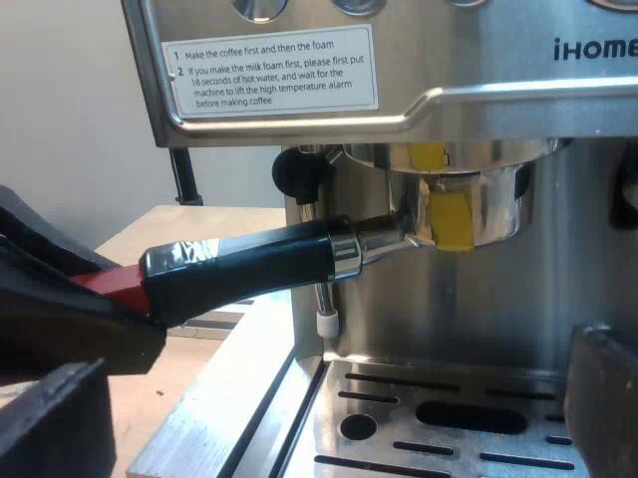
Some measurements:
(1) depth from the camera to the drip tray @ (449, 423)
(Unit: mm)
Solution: Around 316 millimeters.
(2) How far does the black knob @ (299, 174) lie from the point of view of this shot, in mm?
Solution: Around 318 millimeters.
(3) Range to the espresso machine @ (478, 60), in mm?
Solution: Around 175 millimeters.
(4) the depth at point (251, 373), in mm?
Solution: Around 381 millimeters.
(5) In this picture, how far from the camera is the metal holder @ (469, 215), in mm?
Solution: Around 238 millimeters.
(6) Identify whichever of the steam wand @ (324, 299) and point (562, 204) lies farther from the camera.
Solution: The steam wand @ (324, 299).
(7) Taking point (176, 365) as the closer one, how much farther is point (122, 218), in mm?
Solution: Around 955 millimeters.
